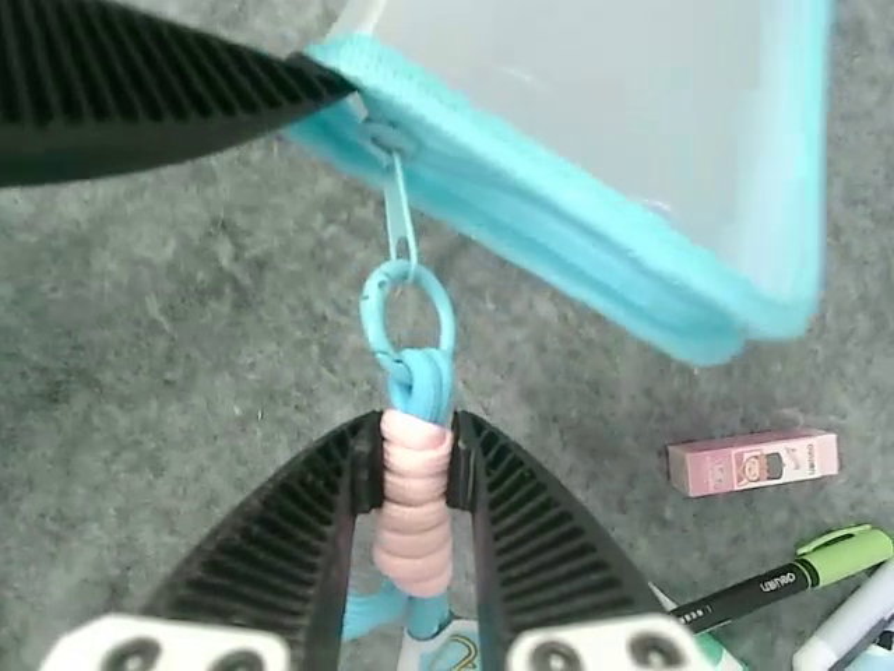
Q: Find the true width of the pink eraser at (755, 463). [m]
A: 0.020
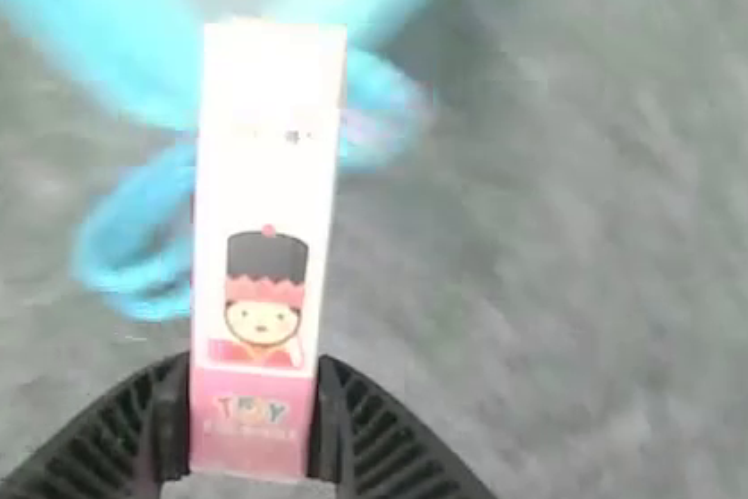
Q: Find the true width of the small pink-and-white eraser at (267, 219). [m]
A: 0.019
